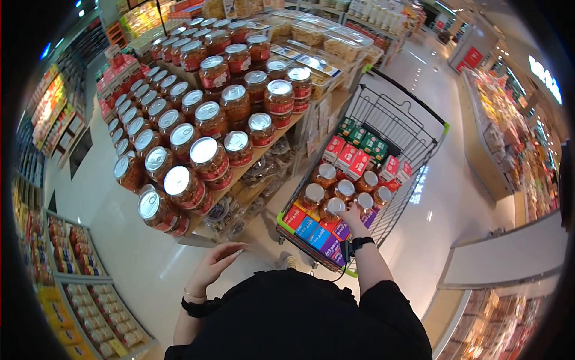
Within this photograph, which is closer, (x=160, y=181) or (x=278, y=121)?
(x=160, y=181)

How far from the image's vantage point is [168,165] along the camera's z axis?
44.6 centimetres

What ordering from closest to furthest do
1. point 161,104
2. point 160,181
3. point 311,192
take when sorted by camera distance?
point 160,181 < point 161,104 < point 311,192

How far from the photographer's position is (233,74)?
0.610 metres

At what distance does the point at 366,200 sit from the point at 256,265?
0.931 m

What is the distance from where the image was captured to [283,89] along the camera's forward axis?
59.1 cm

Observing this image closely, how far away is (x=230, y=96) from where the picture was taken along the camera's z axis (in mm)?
541

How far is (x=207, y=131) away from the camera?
53.5 centimetres

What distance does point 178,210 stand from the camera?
1.543 feet

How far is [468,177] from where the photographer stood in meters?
1.970

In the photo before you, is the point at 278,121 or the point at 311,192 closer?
the point at 278,121

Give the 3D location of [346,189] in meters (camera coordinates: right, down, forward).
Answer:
(0.246, 0.016, 0.837)

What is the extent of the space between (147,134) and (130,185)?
0.590ft

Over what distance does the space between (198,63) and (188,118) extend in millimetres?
216

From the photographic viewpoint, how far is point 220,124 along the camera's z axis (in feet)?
1.787

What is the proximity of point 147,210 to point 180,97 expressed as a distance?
0.450 meters

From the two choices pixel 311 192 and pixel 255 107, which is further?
pixel 311 192

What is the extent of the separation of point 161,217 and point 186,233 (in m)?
0.166

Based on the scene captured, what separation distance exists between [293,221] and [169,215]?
20.72 inches

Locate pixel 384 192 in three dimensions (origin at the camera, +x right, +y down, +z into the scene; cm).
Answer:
(46.7, 3.6, 86.3)

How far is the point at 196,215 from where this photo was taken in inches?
22.09

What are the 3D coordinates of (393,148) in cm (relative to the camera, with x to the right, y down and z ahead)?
(55.5, -20.6, 90.2)

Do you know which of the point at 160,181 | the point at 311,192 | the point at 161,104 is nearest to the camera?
the point at 160,181
